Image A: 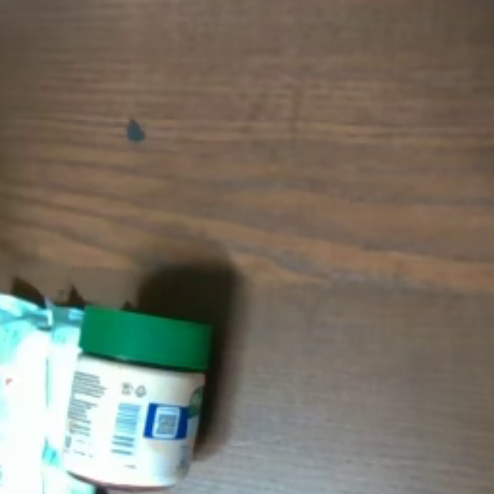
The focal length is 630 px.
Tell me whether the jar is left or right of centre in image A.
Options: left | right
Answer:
left
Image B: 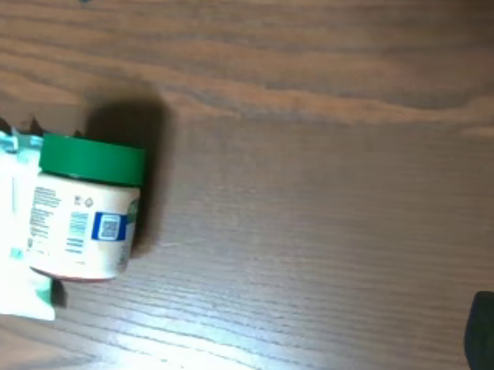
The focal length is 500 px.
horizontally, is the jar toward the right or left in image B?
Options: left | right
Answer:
left
